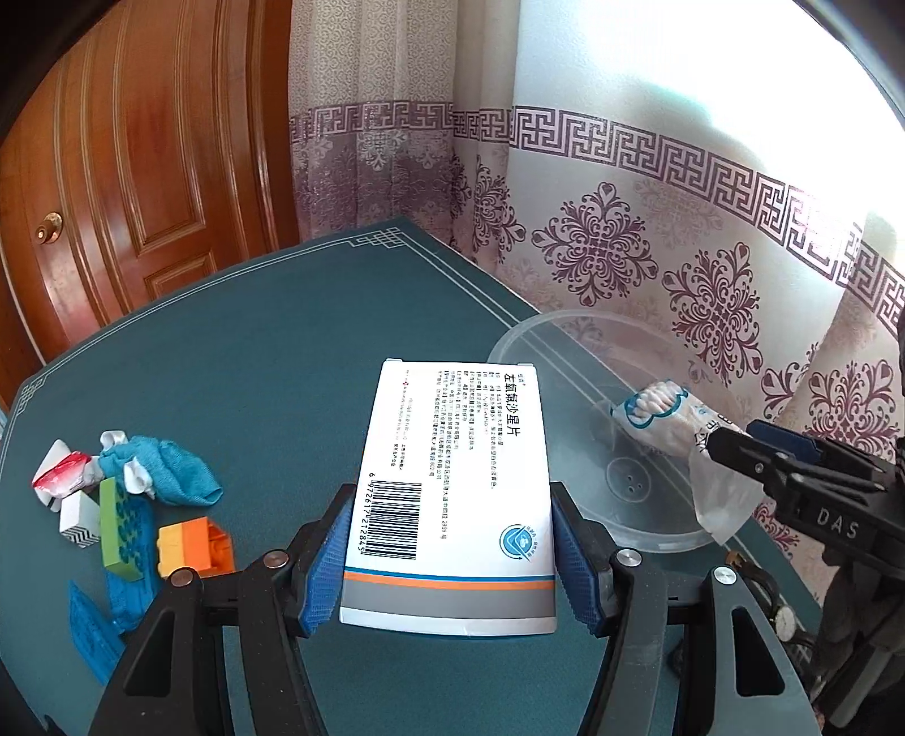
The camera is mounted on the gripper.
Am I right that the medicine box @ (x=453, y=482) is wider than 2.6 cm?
Yes.
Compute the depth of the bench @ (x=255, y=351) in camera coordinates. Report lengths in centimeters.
Approx. 29.2 cm.
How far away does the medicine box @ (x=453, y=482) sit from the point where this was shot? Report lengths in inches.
Approx. 4.2 in.
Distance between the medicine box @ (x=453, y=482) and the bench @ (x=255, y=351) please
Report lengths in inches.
Approx. 10.8 in.
